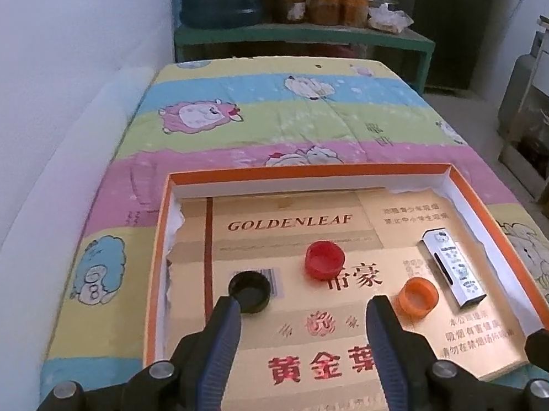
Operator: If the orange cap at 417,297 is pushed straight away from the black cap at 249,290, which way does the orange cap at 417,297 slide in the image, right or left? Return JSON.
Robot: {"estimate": "right"}
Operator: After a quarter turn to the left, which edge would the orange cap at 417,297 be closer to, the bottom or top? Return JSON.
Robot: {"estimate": "top"}
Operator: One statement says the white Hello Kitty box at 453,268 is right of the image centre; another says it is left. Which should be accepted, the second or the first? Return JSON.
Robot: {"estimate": "the first"}
